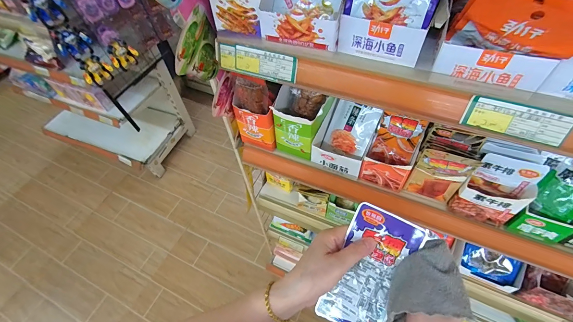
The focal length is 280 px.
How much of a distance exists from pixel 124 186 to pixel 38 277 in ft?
2.070

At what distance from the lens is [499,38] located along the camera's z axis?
0.927 feet

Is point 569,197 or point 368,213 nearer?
point 368,213

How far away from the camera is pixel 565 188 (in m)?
0.434

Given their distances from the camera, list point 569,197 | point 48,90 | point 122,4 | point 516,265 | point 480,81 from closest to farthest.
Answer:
point 480,81
point 569,197
point 516,265
point 122,4
point 48,90

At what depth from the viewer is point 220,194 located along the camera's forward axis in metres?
1.712

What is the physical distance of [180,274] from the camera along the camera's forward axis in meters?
1.529

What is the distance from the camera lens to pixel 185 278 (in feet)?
5.017

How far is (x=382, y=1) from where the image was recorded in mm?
332

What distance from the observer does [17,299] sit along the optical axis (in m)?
1.450

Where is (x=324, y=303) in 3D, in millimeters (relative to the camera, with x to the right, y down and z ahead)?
(46, 170, 331)

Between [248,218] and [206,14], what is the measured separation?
135.1 centimetres

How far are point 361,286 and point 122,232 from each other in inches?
71.54

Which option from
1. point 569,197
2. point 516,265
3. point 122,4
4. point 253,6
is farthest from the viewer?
point 122,4

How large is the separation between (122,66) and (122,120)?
0.356 metres

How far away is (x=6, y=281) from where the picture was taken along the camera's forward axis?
1.512m

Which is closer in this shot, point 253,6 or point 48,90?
point 253,6

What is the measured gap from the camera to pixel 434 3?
0.314 meters

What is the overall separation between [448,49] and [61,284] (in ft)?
6.467

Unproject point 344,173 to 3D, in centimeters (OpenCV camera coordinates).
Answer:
(11.6, 2.5, 55.3)

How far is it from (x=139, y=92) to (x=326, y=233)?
5.020 ft

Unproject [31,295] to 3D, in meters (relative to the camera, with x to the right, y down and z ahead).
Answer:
(-1.345, 0.710, 1.460)

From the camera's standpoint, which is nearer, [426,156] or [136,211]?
[426,156]
